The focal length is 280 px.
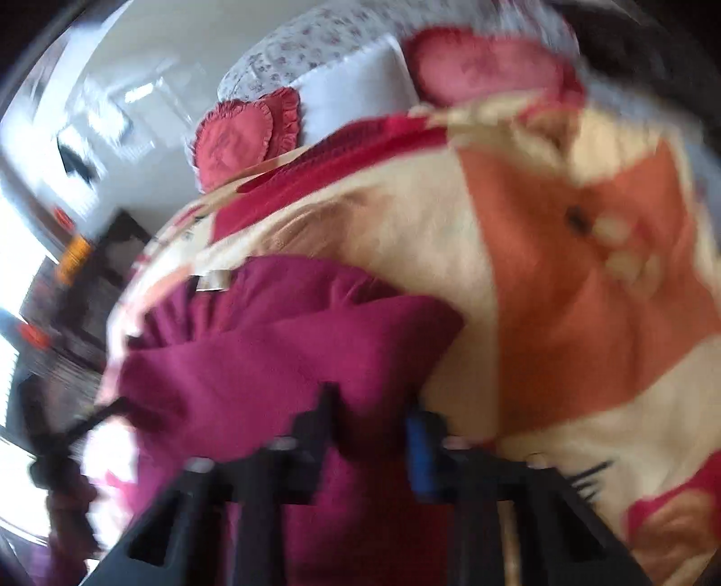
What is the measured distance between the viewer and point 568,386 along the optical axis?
0.369 feet

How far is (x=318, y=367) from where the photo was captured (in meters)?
0.14

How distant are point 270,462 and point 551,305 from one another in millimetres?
154

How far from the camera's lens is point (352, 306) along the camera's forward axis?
0.483 ft

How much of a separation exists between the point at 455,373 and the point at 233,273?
18.8 cm

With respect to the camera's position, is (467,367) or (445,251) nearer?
(467,367)

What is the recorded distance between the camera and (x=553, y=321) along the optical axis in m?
0.13

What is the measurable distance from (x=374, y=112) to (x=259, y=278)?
1.722 feet

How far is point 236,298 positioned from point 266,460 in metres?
0.16

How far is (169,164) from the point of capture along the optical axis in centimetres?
101.6

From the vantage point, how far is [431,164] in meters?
0.20

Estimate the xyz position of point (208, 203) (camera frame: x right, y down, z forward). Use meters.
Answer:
(-0.246, -0.186, 0.368)

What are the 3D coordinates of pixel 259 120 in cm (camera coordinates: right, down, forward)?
(-25.1, -48.8, 51.7)

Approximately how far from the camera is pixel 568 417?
107 millimetres

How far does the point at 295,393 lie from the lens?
14.3cm

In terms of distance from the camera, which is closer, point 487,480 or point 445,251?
point 487,480

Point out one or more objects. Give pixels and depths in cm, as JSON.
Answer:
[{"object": "garment", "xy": [271, 352], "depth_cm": 16.2}]

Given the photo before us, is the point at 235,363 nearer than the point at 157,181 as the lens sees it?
Yes
